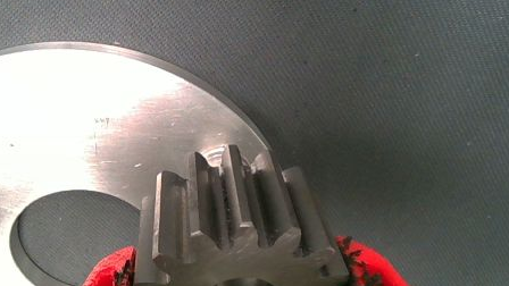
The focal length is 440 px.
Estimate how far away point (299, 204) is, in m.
0.09
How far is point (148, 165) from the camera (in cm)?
12.9
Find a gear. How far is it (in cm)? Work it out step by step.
Location: (240, 267)
Edge pixels: (138, 245), (344, 264)
Size in pixels = sqrt((344 - 138)**2 + (264 - 245)**2) = 207 px
Physical size ~ 3.9 cm
Distance = focal length * physical size / size in pixels = 440 * 3.9 / 207 = 8.3 cm
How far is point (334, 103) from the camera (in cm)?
12.9
